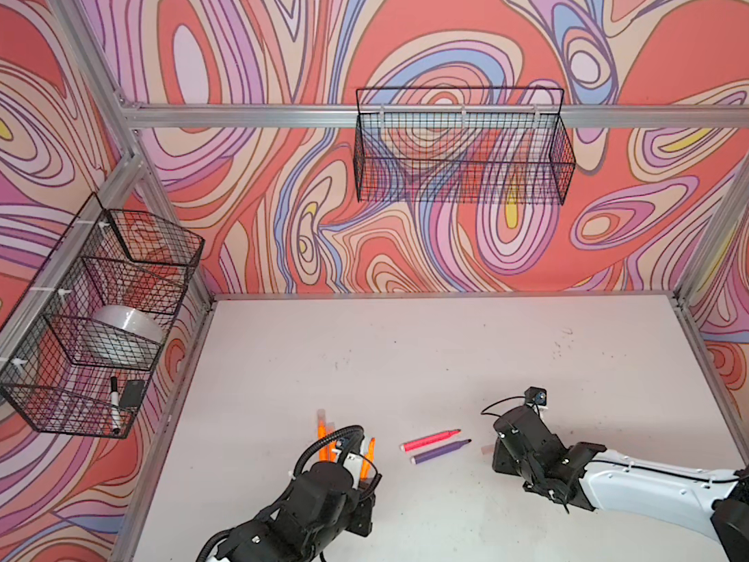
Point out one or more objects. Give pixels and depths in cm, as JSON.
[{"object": "white tape roll", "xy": [129, 324], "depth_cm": 74.7}]
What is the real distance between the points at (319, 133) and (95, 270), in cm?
46.9
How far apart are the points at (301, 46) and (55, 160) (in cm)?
43.3
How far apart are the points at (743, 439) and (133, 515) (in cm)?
121.1
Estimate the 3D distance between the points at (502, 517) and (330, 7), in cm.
90.7
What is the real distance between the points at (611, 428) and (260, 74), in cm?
93.8
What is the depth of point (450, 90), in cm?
92.6
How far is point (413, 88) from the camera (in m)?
0.916
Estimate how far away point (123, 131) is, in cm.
91.7
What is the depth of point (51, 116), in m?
0.767
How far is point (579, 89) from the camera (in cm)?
93.1
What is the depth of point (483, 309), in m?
1.284
